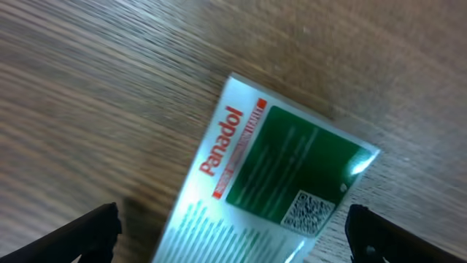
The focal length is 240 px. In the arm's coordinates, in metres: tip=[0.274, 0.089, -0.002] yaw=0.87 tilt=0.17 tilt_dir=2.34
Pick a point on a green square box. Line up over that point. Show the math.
Green square box: at (302, 160)
Going straight down, the gripper lands at: (231, 215)
Offset right in the image ≈ 0.021 m
Offset up in the image ≈ 0.031 m
Image right, in the arm's axes = (cos(yaw), sin(yaw)) = (cos(0.87), sin(0.87)) = (0.645, 0.764)
Image up, in the arm's axes = (-sin(yaw), cos(yaw)) = (-0.764, 0.645)
Move = offset right × image right + offset up × image up = 0.021 × (0.645, 0.764) + 0.031 × (-0.764, 0.645) = (-0.010, 0.036) m
Goal = tip + move = (0.274, 0.089) + (-0.010, 0.036) = (0.264, 0.125) m
Distance to move = √((-0.010)² + 0.036²) = 0.037 m
Lined up to begin with (within 0.02 m)? 0.037 ≥ 0.02, so no
